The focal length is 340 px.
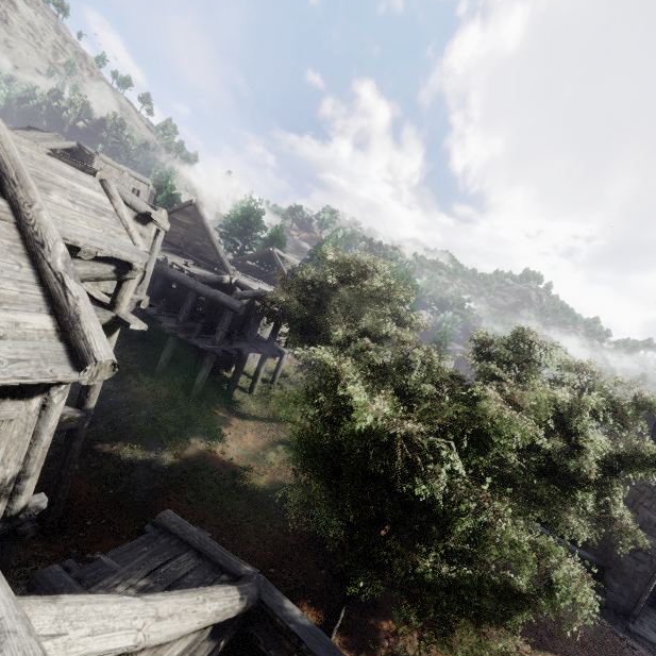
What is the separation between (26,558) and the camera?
8299 millimetres

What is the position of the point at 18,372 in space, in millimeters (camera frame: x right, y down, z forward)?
(-3856, 562, 4189)

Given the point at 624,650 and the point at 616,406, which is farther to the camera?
the point at 624,650

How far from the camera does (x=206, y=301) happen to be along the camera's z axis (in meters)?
27.1

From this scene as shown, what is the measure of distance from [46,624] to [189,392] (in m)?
14.1

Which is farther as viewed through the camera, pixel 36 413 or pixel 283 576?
pixel 283 576

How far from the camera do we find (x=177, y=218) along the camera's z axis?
20.4 meters

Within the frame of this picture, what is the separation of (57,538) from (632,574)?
2147cm

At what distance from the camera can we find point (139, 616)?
320 cm

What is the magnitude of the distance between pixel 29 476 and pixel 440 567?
24.3 ft

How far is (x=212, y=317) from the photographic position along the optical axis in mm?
18668

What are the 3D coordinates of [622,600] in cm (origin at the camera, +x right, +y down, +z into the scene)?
(1256, 1163, 1455)

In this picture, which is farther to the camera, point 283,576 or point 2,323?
point 283,576

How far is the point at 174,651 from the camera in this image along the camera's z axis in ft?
13.7

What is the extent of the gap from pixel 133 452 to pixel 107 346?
8849 mm

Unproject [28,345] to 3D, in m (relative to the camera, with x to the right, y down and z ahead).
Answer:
(-4.04, 0.24, 4.53)

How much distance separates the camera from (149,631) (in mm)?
3254

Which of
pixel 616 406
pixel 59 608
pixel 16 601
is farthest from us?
pixel 616 406

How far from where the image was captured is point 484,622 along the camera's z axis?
18.3 feet

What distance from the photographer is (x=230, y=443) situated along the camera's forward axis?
1487 cm

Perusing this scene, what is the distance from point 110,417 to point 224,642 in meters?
10.5

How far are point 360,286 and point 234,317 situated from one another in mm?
8068

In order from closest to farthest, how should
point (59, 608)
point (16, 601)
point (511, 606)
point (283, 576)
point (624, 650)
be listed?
point (16, 601)
point (59, 608)
point (511, 606)
point (283, 576)
point (624, 650)
